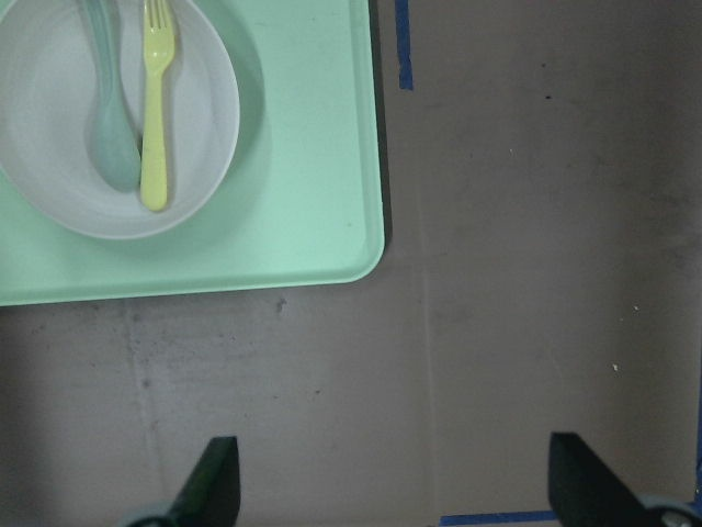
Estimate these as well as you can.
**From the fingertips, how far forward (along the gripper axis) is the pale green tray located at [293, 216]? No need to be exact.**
26 centimeters.

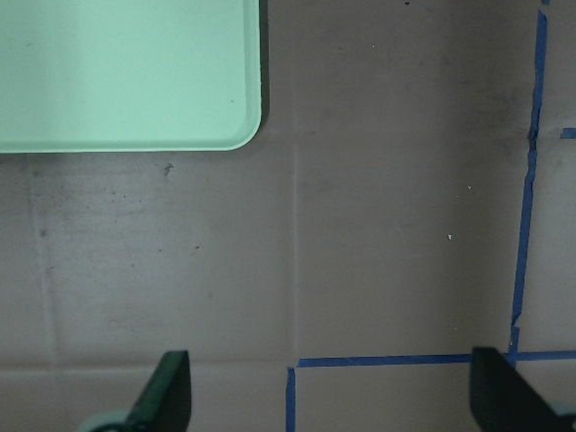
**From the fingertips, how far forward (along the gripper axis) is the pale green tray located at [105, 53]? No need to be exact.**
27 centimeters.

